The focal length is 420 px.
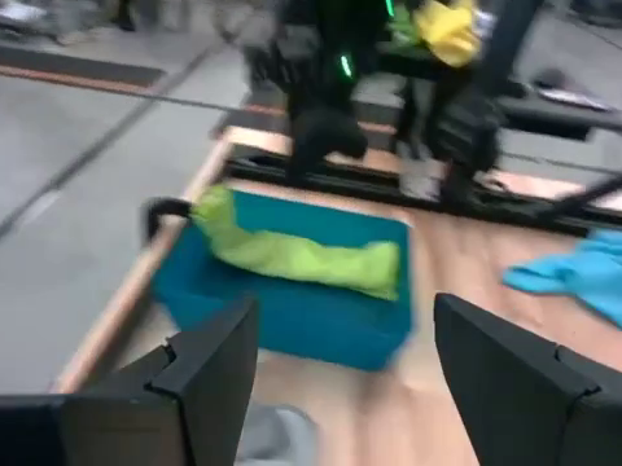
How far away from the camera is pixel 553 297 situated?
534 mm

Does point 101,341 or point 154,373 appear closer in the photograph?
point 154,373

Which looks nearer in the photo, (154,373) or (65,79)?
(154,373)

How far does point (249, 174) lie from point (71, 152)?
1.972 meters

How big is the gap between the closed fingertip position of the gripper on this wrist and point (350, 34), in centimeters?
32.1

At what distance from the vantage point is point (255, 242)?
0.503 m

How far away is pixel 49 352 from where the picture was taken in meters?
1.286

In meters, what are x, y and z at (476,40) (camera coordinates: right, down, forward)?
(0.322, -0.375, 0.817)

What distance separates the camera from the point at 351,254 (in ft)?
1.686

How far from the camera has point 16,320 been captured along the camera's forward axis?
1368 mm

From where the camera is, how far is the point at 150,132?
8.066 feet

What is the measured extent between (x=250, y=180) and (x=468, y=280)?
352mm

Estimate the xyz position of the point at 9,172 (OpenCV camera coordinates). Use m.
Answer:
(-1.456, -0.291, 2.005)

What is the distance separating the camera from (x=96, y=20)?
12.122 feet

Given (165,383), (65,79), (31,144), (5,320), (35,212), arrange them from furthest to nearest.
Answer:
1. (65,79)
2. (31,144)
3. (35,212)
4. (5,320)
5. (165,383)

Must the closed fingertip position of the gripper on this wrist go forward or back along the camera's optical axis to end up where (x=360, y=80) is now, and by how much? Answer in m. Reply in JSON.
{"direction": "forward", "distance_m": 0.274}

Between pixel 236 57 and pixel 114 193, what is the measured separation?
6.913 ft

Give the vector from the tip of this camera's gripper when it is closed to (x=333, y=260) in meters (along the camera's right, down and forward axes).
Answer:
(0.017, 0.013, 0.395)

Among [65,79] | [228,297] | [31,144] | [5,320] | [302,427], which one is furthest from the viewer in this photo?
[65,79]

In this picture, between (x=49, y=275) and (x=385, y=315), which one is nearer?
(x=385, y=315)

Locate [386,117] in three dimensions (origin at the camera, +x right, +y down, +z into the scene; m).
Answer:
(0.527, -0.806, 2.928)

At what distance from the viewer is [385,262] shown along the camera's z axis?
0.495 m

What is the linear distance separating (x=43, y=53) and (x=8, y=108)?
95.8 cm

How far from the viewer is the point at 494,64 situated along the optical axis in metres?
0.555

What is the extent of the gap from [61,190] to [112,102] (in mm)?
1016

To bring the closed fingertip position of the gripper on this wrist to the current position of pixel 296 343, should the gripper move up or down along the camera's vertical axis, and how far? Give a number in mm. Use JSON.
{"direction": "down", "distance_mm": 88}

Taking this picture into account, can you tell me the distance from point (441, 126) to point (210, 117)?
2.332m
